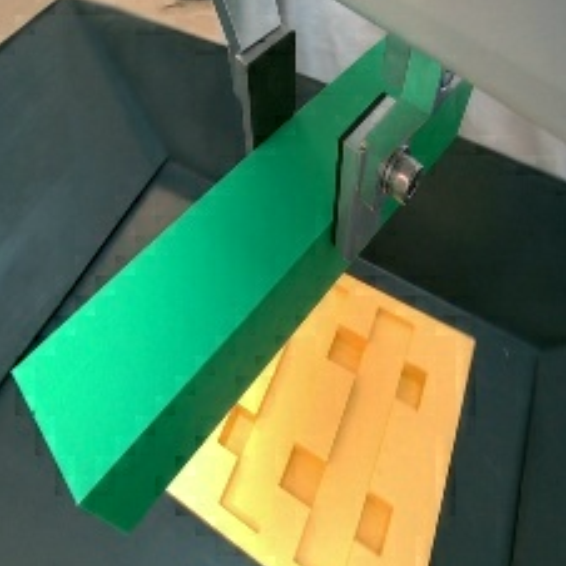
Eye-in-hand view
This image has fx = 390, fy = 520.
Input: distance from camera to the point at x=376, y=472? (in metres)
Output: 0.344 metres
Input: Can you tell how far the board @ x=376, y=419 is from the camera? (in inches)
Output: 14.7 inches
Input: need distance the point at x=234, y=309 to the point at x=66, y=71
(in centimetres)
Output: 53.3 centimetres
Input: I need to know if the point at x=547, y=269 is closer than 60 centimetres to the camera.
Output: yes
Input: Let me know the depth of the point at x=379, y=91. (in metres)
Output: 0.153 metres
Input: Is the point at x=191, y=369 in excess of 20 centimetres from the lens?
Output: no
